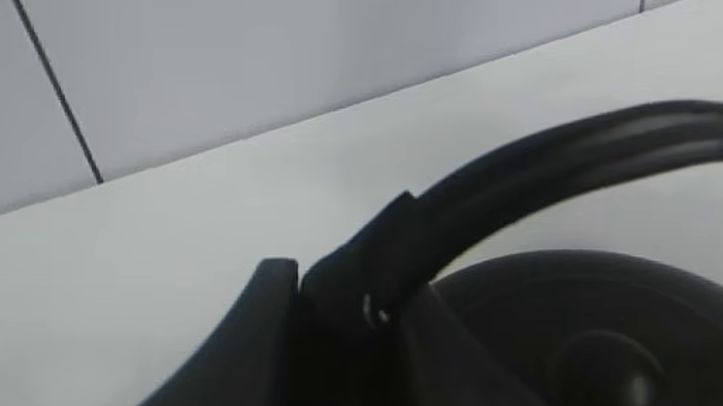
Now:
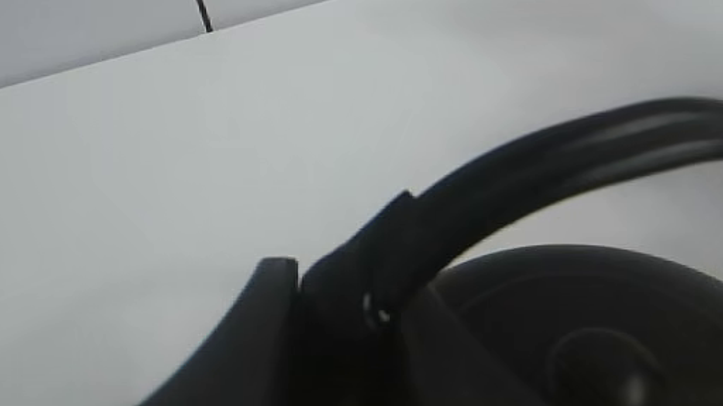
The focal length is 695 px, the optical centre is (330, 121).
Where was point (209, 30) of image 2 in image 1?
[100, 181]
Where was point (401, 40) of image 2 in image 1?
[285, 190]
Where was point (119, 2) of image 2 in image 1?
[4, 161]
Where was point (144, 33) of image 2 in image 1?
[32, 188]
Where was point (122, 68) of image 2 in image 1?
[7, 226]
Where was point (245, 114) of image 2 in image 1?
[128, 278]
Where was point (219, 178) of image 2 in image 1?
[97, 354]
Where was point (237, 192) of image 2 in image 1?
[114, 371]
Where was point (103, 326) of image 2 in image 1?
out of view
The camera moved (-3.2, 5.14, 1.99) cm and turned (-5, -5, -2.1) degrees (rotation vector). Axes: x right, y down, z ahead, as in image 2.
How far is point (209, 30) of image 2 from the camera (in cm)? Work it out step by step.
In image 1: (100, 181)
Lens distortion: small
Without the rotation = (100, 181) rotated by (5, 5, 2.1) degrees = (165, 112)
Parallax in y = 112 - 30 = 82 px
Pixels from centre = 112 - 121 = -9 px
Depth = (focal length * move down - pixels from centre * move ahead) / parallax = (695 * 5.14 - (-9) * 1.99) / 82 = (3572.3 - (-17.91)) / 82 = 3590.21 / 82 = 43.8 cm
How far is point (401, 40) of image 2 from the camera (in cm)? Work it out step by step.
In image 1: (285, 190)
Lens distortion: small
Without the rotation = (285, 190) rotated by (5, 5, 2.1) degrees = (344, 128)
Parallax in y = 128 - 40 = 88 px
Pixels from centre = 128 - 121 = 7 px
Depth = (focal length * move down - pixels from centre * move ahead) / parallax = (695 * 5.14 - 7 * 1.99) / 88 = (3572.3 - 13.93) / 88 = 3558.37 / 88 = 40.4 cm
